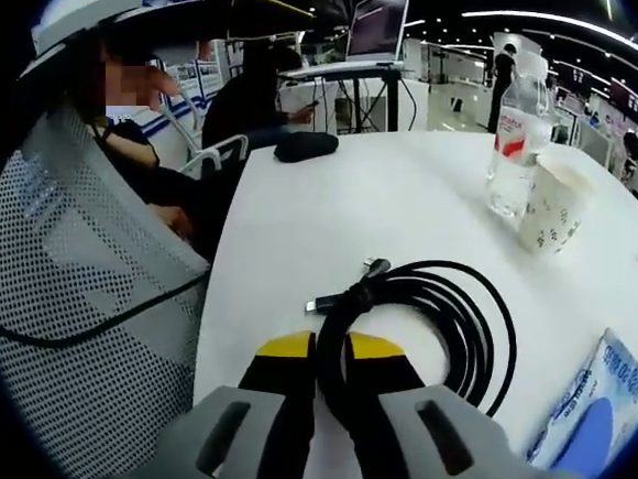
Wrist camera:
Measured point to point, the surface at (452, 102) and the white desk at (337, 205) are 504 centimeters apart.
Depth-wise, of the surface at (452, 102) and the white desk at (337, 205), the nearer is the white desk at (337, 205).
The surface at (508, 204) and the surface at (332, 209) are 19 centimeters apart.
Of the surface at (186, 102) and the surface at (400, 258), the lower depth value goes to the surface at (400, 258).
